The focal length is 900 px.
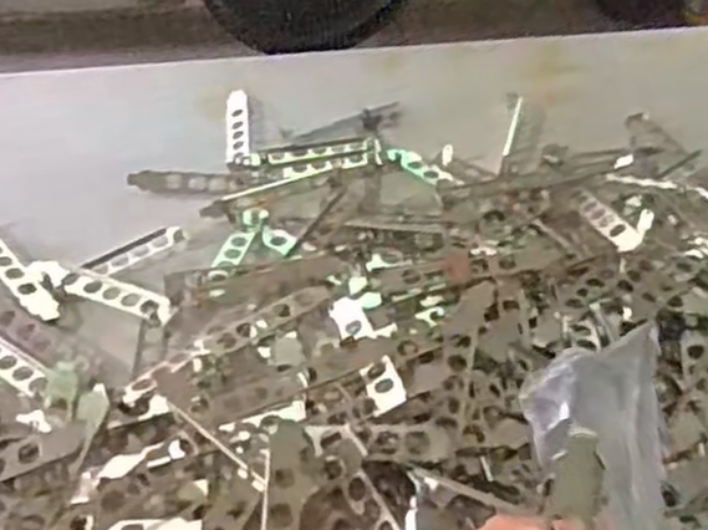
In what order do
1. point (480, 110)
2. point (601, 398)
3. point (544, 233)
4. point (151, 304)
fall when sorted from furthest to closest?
point (480, 110), point (544, 233), point (151, 304), point (601, 398)

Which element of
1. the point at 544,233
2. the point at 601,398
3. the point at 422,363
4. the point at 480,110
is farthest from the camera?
the point at 480,110

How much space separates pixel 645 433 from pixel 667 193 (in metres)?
0.43

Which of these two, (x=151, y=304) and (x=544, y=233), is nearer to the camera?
(x=151, y=304)

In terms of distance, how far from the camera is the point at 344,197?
0.67 meters

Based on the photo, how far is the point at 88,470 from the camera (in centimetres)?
52.1

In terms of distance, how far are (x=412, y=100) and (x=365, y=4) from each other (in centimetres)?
44.3

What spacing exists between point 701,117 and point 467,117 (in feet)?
0.79

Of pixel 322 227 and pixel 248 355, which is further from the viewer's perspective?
pixel 322 227

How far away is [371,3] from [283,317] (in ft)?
2.48

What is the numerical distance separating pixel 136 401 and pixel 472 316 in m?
0.21

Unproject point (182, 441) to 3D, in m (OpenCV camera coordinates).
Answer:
(-0.096, 0.098, 0.514)

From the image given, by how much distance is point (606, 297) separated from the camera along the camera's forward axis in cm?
60.1

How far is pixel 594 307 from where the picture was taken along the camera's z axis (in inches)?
23.32

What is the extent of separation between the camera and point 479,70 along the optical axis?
2.974 feet

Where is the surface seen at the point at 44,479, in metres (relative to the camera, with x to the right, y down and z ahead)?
(-0.164, 0.114, 0.490)

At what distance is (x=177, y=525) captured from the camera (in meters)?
0.47

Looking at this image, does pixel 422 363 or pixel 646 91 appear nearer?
pixel 422 363

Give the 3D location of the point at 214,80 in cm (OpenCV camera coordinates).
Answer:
(-13.2, -17.5, 84.7)

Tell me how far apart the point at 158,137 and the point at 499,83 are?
1.112 ft

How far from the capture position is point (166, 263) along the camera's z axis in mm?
655

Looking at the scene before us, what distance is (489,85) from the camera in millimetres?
876

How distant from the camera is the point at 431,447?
1.619 feet
